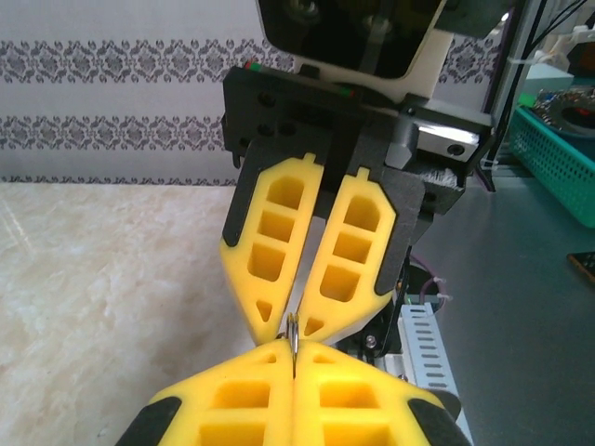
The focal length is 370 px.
Which has the larger depth value, the spot at pixel (129,197) or the spot at pixel (45,313)? Answer: The spot at pixel (129,197).
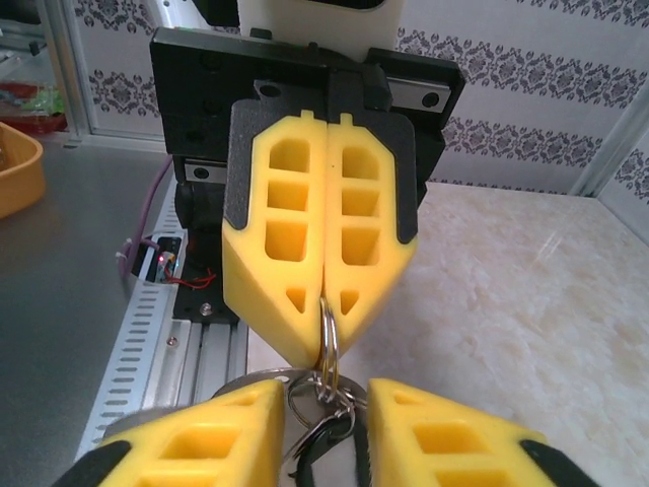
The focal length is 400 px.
Which has the larger depth value, the spot at pixel (494,260) or the spot at pixel (129,302)? Answer: The spot at pixel (494,260).
